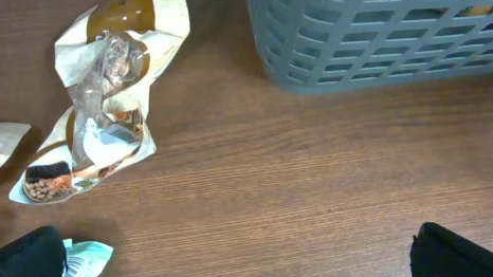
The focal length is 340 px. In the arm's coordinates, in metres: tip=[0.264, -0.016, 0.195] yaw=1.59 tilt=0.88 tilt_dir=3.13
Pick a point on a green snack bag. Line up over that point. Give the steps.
Green snack bag: pixel (89, 255)
Going straight down, the gripper lands at: (232, 266)
Gap right in the picture ≈ -0.109 m
Gap up in the picture ≈ 0.006 m
Picture right, in the arm's axes = (cos(yaw), sin(yaw)) = (cos(1.59), sin(1.59)) = (-0.019, 1.000)
Picture up, in the arm's axes = (-sin(yaw), cos(yaw)) = (-1.000, -0.019)
Move = gap right × picture right + gap up × picture up = -0.109 × (-0.019, 1.000) + 0.006 × (-1.000, -0.019) = (-0.004, -0.109) m
New position = tip + move = (0.264, -0.016) + (-0.004, -0.109) = (0.260, -0.125) m
Length of the move = √((-0.004)² + (-0.109)²) = 0.109 m
Lined up to begin with (within 0.02 m)? 0.109 ≥ 0.02, so no
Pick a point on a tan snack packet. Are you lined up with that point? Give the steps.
Tan snack packet: pixel (116, 48)
Going straight down, the gripper lands at: (232, 266)
Gap right in the picture ≈ -0.107 m
Gap up in the picture ≈ 0.173 m
Picture right, in the arm's axes = (cos(yaw), sin(yaw)) = (cos(1.59), sin(1.59)) = (-0.019, 1.000)
Picture up, in the arm's axes = (-sin(yaw), cos(yaw)) = (-1.000, -0.019)
Move = gap right × picture right + gap up × picture up = -0.107 × (-0.019, 1.000) + 0.173 × (-1.000, -0.019) = (-0.171, -0.110) m
New position = tip + move = (0.264, -0.016) + (-0.171, -0.110) = (0.093, -0.126) m
Length of the move = √((-0.171)² + (-0.110)²) = 0.203 m
Lined up (within 0.02 m)? 0.203 ≥ 0.02, so no
